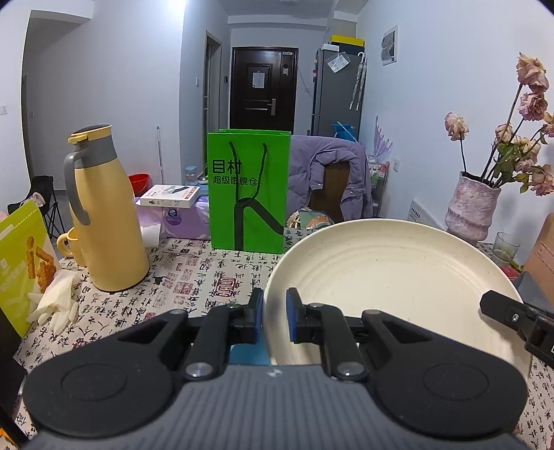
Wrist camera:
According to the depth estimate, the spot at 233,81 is 4.26 m from the camera.
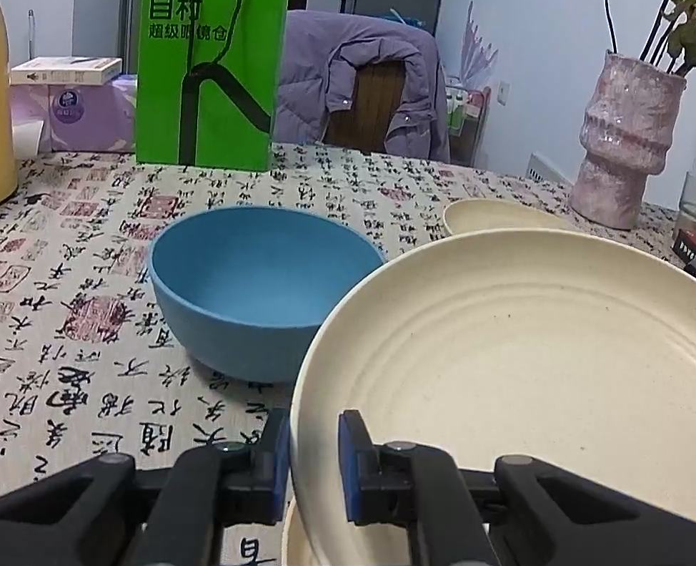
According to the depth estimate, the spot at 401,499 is 0.10 m from the camera.
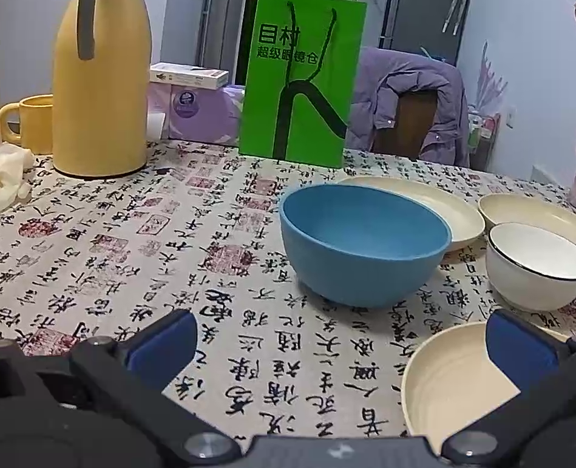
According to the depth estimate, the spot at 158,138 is 0.72 m from the camera.
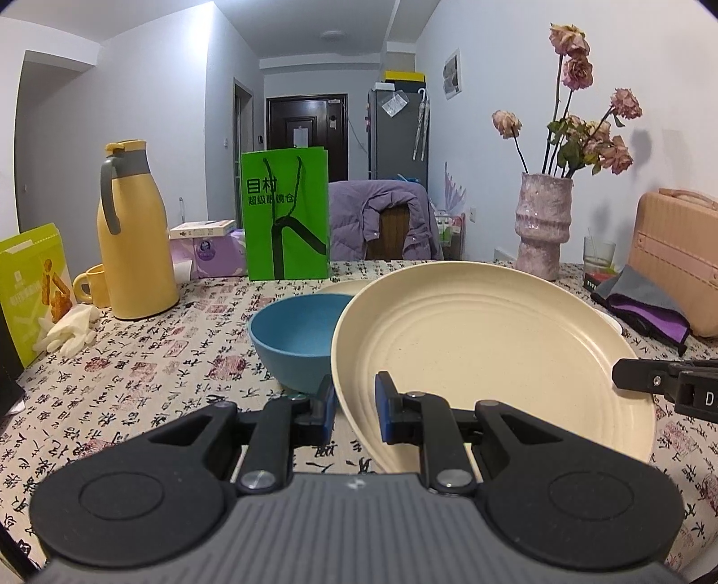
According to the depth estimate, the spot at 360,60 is 3.96 m from the camera.
